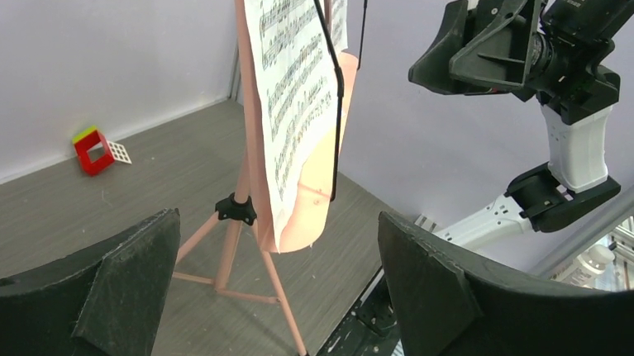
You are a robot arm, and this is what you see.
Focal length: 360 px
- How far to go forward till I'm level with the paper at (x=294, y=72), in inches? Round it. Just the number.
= 5
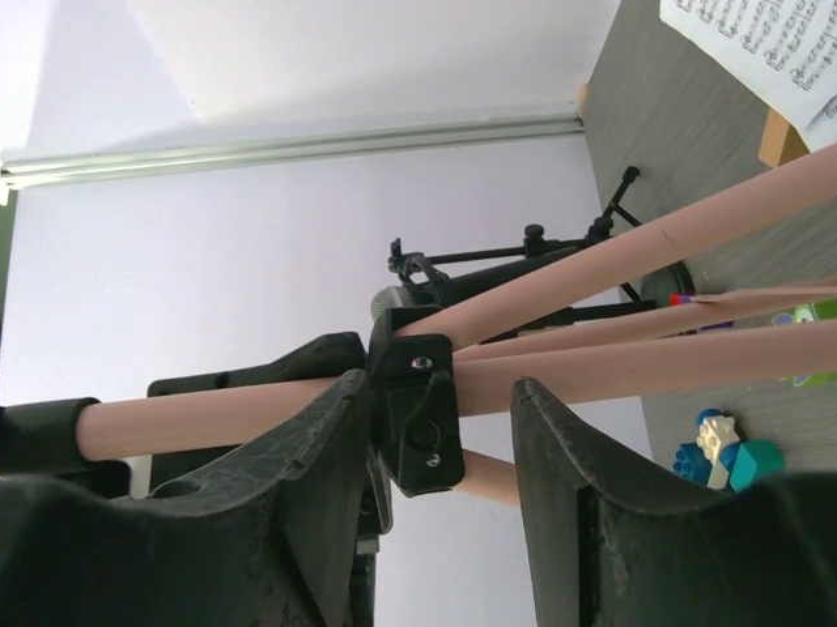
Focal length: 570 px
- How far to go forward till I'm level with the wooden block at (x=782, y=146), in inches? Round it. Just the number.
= 10
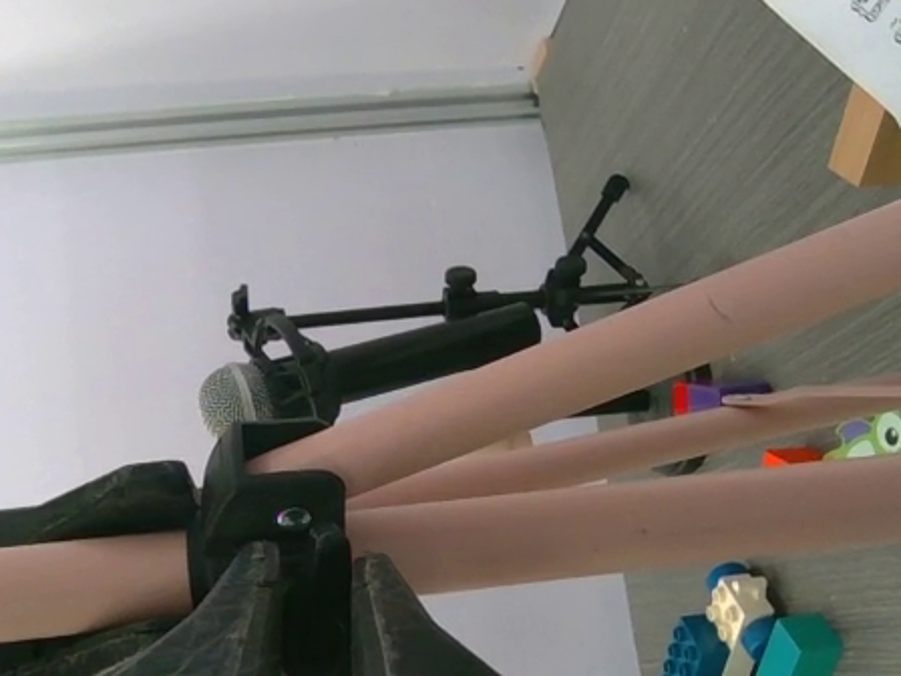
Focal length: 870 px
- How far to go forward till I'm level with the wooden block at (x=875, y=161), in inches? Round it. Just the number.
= 10
